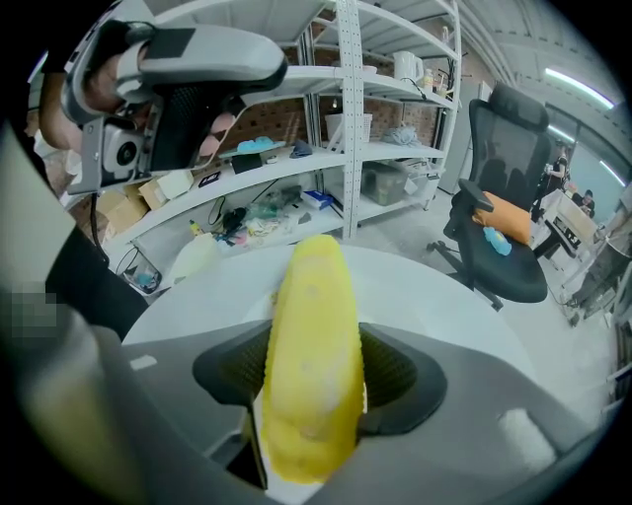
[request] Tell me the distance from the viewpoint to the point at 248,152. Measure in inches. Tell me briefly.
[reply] Along the camera's viewing axis, the point at 248,152 is 21.5 in out.
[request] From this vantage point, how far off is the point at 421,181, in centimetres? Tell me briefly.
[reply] The point at 421,181 is at a depth of 97.0 cm.
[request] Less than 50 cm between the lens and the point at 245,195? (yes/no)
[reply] no
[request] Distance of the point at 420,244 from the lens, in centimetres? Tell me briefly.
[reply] The camera sees the point at 420,244 at a depth of 99.0 cm.
